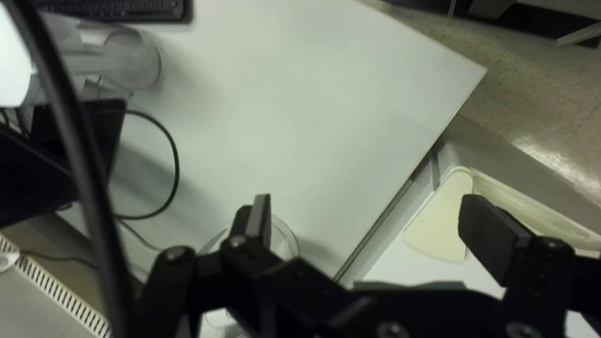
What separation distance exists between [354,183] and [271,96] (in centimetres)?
22.7

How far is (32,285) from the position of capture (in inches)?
30.55

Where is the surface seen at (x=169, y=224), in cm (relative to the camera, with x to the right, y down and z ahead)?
(-31.4, 12.9, 82.1)

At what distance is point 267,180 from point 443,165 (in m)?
0.351

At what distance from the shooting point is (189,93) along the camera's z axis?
0.719 m

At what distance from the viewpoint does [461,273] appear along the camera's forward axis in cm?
43.2

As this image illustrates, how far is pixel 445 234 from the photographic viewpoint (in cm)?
41.8

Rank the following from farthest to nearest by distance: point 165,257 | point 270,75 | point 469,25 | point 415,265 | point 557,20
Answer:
point 469,25
point 557,20
point 270,75
point 415,265
point 165,257

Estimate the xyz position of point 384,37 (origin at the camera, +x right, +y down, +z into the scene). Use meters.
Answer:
(0.135, -0.217, 0.560)

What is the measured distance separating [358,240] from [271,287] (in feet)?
1.891

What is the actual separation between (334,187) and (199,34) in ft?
1.314

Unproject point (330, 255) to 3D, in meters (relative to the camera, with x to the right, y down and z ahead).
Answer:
(0.058, 0.166, 0.676)

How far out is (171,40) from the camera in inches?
27.76

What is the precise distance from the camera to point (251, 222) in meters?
0.131

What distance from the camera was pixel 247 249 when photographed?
0.361 feet

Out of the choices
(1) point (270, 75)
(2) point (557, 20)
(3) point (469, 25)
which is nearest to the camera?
(1) point (270, 75)

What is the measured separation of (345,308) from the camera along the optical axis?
0.080 metres

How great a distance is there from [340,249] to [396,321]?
0.605m

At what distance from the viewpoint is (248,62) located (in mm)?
657

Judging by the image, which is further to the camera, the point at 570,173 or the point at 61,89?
the point at 570,173

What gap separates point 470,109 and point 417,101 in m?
0.766

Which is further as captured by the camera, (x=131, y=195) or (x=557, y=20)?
(x=557, y=20)

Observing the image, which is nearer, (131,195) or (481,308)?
(481,308)
